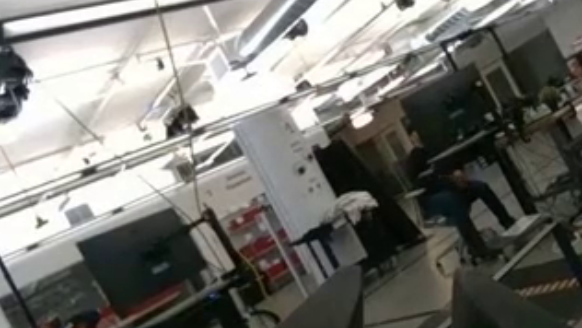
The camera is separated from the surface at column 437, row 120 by three hundred sixty-five centimetres.
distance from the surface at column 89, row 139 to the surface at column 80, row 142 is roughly eight centimetres
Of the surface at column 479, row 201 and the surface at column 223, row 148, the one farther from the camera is the surface at column 223, row 148.
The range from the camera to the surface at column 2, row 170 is four hundred seventy-four centimetres.
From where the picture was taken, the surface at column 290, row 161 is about four hundred ninety-seven centimetres away.
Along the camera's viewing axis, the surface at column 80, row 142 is four hundred eighty-eight centimetres out.
